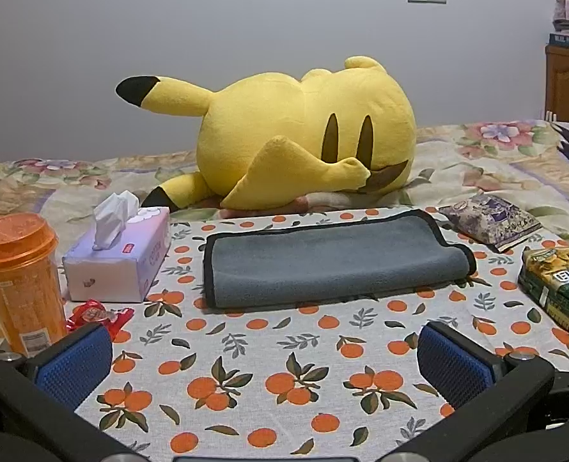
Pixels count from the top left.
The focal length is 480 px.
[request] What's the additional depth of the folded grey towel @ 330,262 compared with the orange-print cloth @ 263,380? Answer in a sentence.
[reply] The distance from the camera to the folded grey towel @ 330,262 minus the distance to the orange-print cloth @ 263,380 comes out to 6.5 inches.
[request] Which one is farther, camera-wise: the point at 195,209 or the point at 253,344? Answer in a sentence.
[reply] Measured from the camera, the farther of the point at 195,209 and the point at 253,344 is the point at 195,209.
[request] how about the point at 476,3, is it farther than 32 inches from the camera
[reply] Yes.
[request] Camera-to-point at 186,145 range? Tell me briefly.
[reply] The camera depth at the point at 186,145 is 74.7 inches.
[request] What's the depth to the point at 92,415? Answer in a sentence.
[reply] The distance from the camera to the point at 92,415 comes out to 13.8 inches.
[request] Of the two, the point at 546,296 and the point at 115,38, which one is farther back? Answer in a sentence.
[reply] Seen from the camera, of the point at 546,296 and the point at 115,38 the further one is the point at 115,38.
